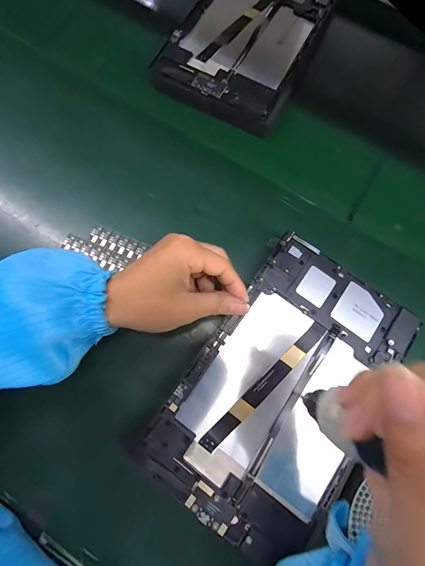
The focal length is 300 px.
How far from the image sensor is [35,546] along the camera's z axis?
24.4 centimetres

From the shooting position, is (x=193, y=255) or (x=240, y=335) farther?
(x=240, y=335)

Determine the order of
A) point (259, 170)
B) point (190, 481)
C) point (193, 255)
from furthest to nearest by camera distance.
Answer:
1. point (259, 170)
2. point (190, 481)
3. point (193, 255)

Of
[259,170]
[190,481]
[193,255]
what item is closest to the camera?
[193,255]

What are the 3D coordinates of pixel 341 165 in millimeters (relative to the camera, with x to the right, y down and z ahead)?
(149, -136, 336)

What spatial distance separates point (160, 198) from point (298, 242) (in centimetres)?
15.2

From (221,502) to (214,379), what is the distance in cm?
9.1

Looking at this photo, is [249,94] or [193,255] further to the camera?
[249,94]

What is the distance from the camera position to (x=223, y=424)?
25.6cm

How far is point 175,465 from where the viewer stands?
9.75 inches

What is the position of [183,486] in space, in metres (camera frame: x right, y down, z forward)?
(-0.023, 0.160, 0.245)

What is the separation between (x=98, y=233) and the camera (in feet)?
1.000

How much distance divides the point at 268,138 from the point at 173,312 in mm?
229

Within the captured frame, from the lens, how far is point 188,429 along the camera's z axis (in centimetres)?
25.3

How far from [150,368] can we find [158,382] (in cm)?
1.5

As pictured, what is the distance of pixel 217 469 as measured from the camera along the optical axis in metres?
0.250

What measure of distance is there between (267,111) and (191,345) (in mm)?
269

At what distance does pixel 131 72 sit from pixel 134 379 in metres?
0.406

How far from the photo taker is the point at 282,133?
33.2 cm

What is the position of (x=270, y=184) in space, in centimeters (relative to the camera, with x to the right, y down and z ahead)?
(6.5, -11.1, 32.6)

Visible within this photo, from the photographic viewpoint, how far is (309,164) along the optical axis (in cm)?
33.1

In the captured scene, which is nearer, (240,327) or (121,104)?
(240,327)

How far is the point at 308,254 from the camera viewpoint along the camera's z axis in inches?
11.29
